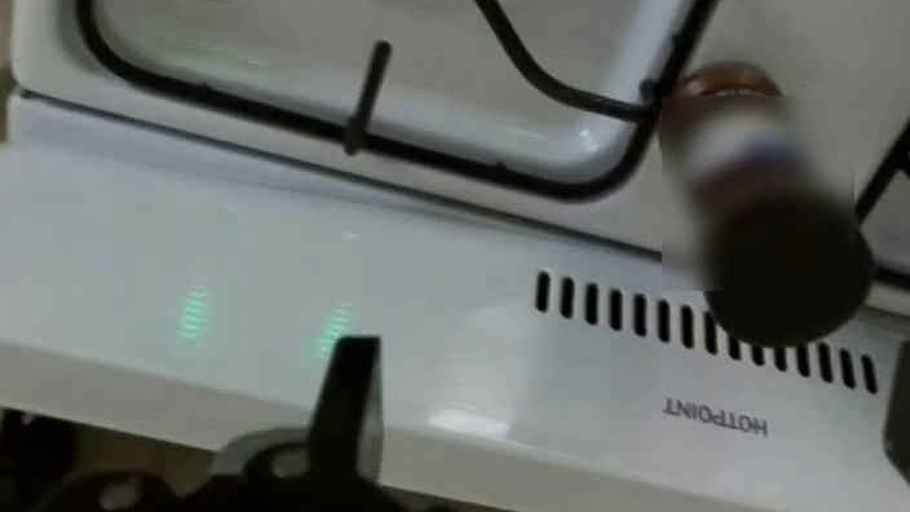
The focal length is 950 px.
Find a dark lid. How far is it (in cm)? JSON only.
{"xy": [786, 250], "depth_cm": 27.8}
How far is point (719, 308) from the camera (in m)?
0.294
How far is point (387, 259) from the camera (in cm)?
38.5
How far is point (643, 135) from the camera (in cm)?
38.8
